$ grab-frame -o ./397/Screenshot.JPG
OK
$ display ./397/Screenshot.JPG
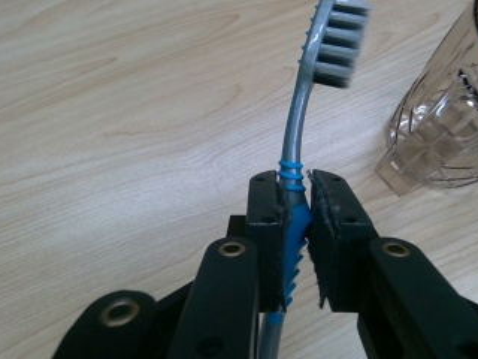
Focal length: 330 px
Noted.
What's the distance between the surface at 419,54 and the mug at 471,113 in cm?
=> 13.5
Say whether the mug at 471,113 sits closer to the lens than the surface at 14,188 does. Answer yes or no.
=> yes
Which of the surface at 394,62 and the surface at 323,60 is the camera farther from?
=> surface at 394,62
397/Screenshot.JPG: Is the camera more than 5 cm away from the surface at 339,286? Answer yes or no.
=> yes
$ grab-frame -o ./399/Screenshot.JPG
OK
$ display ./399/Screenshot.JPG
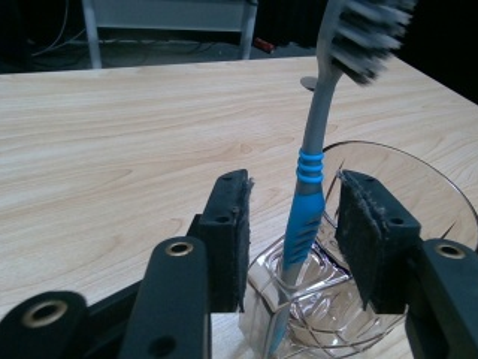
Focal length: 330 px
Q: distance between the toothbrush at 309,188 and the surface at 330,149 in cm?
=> 8.8
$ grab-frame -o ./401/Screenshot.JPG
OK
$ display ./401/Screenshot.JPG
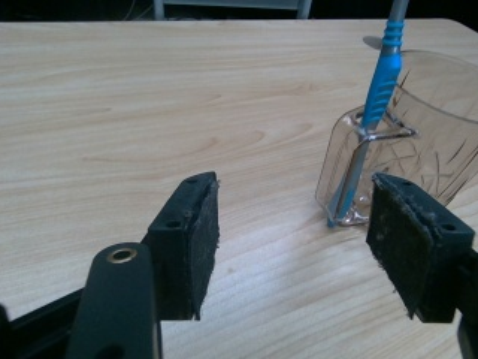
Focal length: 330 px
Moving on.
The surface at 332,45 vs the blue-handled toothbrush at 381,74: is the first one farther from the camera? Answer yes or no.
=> yes
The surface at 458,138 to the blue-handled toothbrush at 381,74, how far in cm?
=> 5.5
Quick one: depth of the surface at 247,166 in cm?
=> 25.1
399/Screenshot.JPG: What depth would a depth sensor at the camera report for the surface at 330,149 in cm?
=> 16.5
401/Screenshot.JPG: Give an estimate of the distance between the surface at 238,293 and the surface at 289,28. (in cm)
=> 39.7
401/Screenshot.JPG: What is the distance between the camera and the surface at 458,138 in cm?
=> 15.7
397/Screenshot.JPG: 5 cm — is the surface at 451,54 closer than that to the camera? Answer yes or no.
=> no
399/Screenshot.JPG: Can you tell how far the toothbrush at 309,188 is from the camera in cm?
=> 8.3
